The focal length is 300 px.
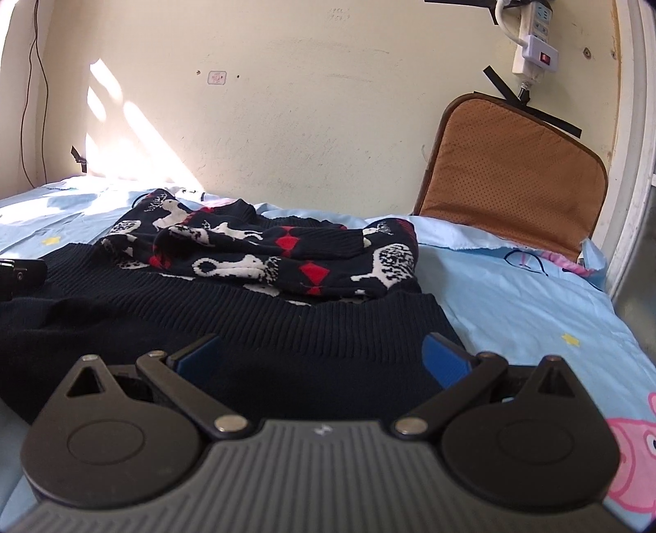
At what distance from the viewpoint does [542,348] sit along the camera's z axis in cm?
21.6

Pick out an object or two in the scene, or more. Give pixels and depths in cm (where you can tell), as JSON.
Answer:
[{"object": "pink pig cartoon", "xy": [634, 443]}, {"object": "brown cushion", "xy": [513, 181], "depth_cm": 40.7}, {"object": "dark ribbed hem", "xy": [287, 328], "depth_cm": 18.7}, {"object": "white power strip", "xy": [533, 45], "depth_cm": 27.4}]

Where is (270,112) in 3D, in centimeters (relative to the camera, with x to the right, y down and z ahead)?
(-7.9, -24.1, 44.4)

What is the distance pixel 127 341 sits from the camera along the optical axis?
0.15 metres

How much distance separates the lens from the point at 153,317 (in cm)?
17.5

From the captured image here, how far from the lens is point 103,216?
0.35 metres

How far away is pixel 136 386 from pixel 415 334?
15.7 cm

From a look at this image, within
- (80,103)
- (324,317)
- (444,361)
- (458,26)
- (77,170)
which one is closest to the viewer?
(444,361)

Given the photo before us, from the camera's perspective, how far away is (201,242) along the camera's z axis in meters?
0.24

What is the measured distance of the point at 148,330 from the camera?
16.6 cm

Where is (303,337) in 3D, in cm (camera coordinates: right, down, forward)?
(-1.0, 4.5, 18.1)

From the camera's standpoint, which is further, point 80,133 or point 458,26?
point 80,133

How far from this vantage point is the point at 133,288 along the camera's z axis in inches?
7.65

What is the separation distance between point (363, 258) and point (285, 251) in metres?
0.07

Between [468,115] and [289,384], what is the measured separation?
0.44 m

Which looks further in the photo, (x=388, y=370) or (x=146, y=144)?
(x=146, y=144)

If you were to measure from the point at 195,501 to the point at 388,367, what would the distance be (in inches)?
5.64

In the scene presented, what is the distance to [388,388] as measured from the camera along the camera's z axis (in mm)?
151
